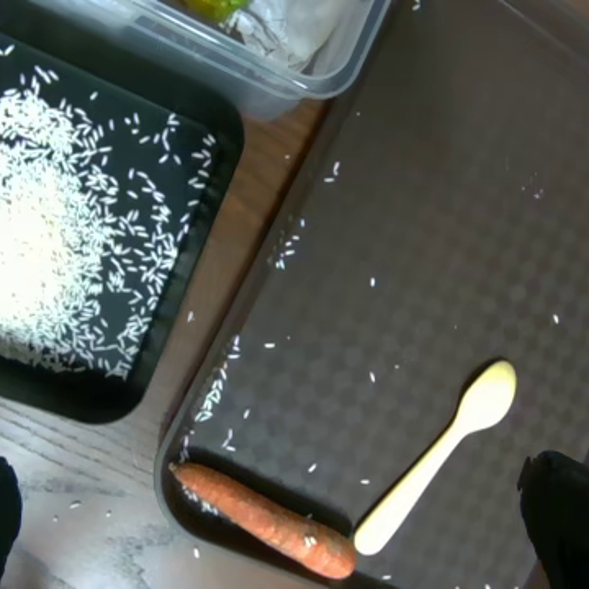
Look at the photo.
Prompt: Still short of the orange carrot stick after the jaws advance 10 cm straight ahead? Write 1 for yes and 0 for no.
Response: 1

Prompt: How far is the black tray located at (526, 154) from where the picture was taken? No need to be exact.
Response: It's about 36 cm away.

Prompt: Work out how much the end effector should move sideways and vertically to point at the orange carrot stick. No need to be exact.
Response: Just 3 cm right and 21 cm down.

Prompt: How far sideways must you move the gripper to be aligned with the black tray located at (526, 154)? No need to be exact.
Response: Approximately 18 cm right.

